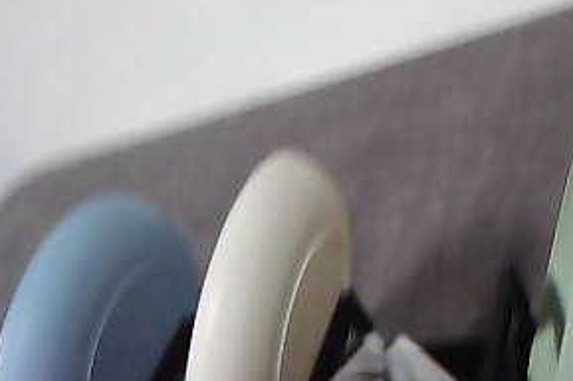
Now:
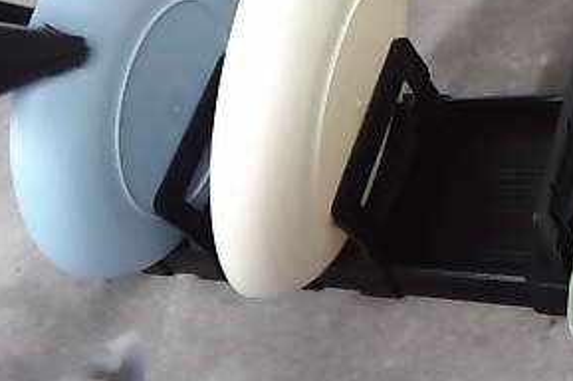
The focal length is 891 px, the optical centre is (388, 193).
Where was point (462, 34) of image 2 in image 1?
[400, 296]
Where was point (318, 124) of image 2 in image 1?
[280, 350]
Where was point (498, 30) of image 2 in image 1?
[431, 295]
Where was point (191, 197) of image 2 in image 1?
out of view
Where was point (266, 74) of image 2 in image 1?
[238, 301]
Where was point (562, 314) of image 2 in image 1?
out of view
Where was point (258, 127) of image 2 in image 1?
[230, 347]
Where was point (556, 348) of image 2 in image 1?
out of view
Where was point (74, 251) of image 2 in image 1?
out of view
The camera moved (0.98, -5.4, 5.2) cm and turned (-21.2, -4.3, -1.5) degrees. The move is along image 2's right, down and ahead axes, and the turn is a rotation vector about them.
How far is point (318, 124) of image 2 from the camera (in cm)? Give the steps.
In image 1: (280, 350)
Lens distortion: small
Without the rotation = (280, 350) rotated by (21.2, 4.3, 1.5) degrees = (348, 14)
Disparity in y = 14 - 124 = -110 px
Pixels from centre = 14 - 193 = -179 px
Depth = (focal length * move down - pixels from centre * move ahead) / disparity = (891 * (-5.4) - (-179) * 5.2) / (-110) = (-4811.4 - (-930.8)) / (-110) = -3880.6 / (-110) = 35.3 cm
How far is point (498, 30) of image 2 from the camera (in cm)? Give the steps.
In image 1: (431, 295)
Lens distortion: small
Without the rotation = (431, 295) rotated by (21.2, 4.3, 1.5) degrees = (503, -39)
Disparity in y = -39 - 30 = -69 px
Pixels from centre = -39 - 193 = -232 px
Depth = (focal length * move down - pixels from centre * move ahead) / disparity = (891 * (-5.4) - (-232) * 5.2) / (-69) = (-4811.4 - (-1206.4)) / (-69) = -3605 / (-69) = 52.2 cm
